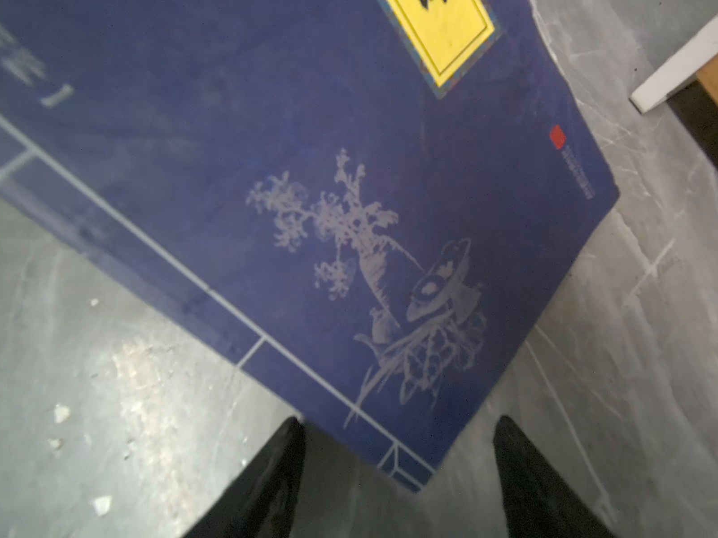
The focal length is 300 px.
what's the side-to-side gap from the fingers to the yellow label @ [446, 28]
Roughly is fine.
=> right 2 cm
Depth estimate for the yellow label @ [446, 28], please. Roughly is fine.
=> 10 cm
